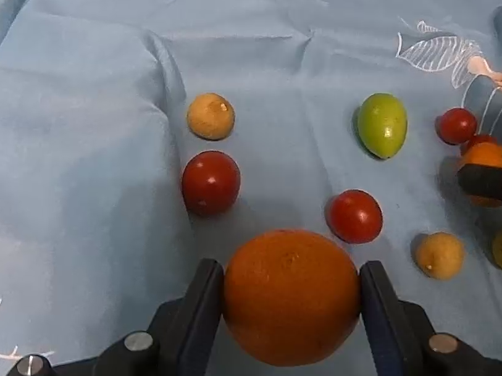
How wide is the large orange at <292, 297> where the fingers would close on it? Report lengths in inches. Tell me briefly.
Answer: Roughly 1.6 inches.
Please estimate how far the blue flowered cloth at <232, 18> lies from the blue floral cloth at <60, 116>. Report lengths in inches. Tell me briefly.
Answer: Approximately 5.5 inches.
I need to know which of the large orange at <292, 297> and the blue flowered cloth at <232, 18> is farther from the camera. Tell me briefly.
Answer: The blue flowered cloth.
